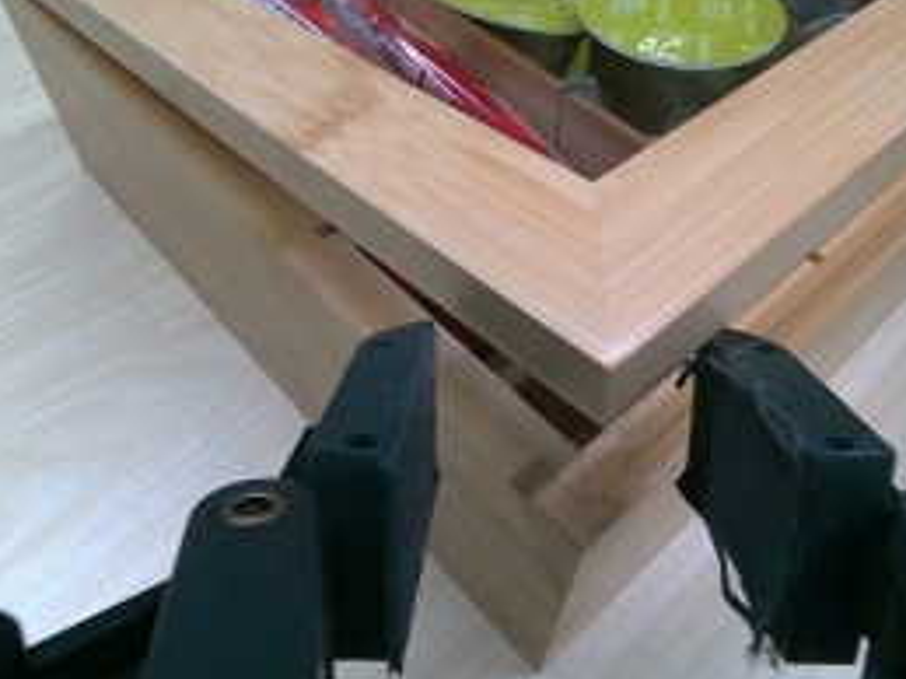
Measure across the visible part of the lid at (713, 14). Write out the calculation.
Actual span ~ 5.2 cm
Endpoints: (582, 14), (785, 14)
Apparent span = 785 - 582 = 203 px
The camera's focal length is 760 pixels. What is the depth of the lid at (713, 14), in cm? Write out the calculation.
Distance from the camera = focal length * actual span / apparent span = 760 * 5.2 / 203 = 19.5 cm
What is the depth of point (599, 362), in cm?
8.2
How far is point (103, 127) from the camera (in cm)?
20.8
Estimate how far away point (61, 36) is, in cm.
19.2
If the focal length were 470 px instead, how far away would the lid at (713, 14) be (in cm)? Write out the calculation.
Distance from the camera = focal length * actual span / apparent span = 470 * 5.2 / 203 = 12.0 cm
